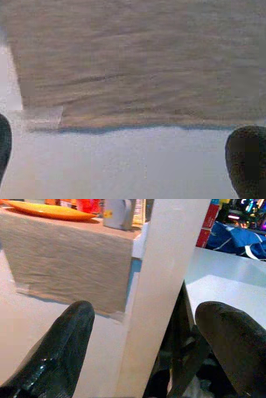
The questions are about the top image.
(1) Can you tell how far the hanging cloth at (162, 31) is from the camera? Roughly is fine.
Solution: 0.35 m.
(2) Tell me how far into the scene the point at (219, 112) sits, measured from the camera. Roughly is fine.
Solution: 0.42 m.
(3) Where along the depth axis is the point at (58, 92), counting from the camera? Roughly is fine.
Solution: 0.39 m.
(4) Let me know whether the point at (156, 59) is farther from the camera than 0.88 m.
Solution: No.
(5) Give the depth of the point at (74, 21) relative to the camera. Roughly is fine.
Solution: 0.34 m.
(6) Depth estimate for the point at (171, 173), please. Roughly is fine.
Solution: 0.48 m.
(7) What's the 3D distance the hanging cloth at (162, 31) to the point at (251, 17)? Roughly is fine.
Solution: 0.08 m.
